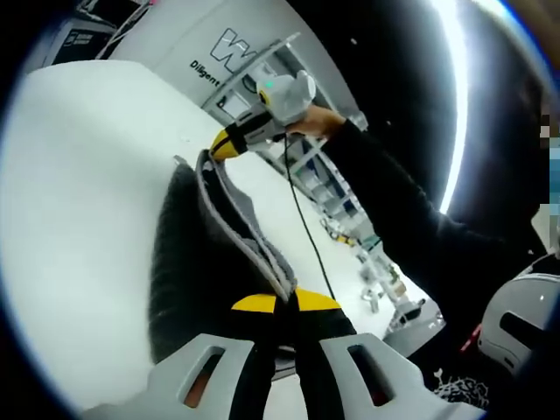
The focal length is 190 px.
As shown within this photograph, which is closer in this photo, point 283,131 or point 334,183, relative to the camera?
point 283,131

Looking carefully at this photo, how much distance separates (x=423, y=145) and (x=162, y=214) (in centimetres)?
362.4

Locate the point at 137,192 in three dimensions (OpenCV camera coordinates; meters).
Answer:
(-0.178, -0.021, 0.175)

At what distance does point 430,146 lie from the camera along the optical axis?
2.281m

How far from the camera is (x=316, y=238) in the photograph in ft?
2.533

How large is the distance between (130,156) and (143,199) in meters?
0.086

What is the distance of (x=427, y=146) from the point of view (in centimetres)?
234.5

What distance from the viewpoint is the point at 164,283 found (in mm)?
133

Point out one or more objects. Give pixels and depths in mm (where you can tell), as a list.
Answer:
- grey towel (197, 262): 185 mm
- black cable (304, 225)
- white desk (79, 192)

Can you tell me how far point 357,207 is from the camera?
4277 mm

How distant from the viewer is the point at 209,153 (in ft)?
0.921

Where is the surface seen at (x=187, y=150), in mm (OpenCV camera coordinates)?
(-217, -133, 368)

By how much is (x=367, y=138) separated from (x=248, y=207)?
267 mm

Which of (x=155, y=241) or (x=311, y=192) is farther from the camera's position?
(x=311, y=192)

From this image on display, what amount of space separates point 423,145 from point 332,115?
3344 mm

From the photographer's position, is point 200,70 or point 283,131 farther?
point 200,70

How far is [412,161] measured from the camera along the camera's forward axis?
3100 millimetres

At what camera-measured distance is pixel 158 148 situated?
0.272 metres
